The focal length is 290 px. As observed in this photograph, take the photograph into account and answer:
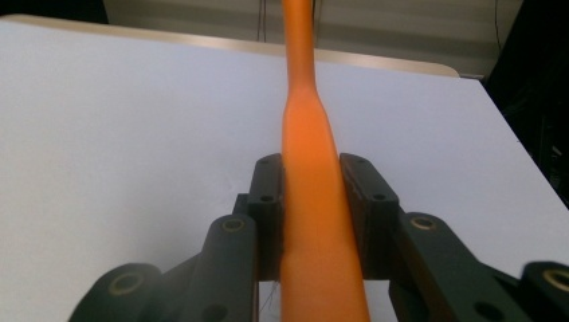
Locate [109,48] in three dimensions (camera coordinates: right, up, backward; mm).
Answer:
(-226, 144, -375)

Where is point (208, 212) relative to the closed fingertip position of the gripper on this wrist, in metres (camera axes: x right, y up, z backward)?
(-0.055, -0.026, -0.068)

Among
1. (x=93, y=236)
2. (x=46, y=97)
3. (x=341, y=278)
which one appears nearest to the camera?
(x=341, y=278)

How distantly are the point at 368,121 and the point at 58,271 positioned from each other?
0.25 meters

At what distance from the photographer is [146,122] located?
25.2 centimetres

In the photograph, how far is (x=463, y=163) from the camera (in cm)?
22.8

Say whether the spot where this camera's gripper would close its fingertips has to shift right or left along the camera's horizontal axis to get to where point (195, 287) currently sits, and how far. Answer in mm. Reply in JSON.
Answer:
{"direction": "left", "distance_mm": 25}

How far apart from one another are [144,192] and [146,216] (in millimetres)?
22

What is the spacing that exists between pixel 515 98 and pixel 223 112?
1207 mm

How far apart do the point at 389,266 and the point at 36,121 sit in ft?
0.99

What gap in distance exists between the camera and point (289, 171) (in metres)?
0.11

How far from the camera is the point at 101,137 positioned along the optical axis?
0.23 metres

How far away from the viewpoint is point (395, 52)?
1.38 m

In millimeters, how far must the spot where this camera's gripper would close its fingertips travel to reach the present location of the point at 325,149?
14

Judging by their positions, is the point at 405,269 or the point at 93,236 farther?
the point at 93,236

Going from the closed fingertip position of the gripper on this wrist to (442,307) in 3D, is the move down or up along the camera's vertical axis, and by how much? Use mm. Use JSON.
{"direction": "down", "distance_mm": 18}

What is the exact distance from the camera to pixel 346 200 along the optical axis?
0.09 metres

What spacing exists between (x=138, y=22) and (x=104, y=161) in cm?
156.0

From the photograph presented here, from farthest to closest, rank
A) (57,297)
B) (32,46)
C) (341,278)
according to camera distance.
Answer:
(32,46) → (57,297) → (341,278)

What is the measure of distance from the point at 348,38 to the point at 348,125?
1283 millimetres

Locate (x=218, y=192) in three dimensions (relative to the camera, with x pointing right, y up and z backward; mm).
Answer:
(-44, -21, -194)

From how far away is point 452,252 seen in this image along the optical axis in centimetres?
5.9

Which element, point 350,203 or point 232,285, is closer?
point 232,285

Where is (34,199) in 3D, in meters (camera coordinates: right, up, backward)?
(-0.158, -0.025, -0.183)

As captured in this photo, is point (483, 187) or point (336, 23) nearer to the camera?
point (483, 187)

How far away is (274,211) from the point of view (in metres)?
0.08

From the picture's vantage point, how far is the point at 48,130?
23.8 centimetres
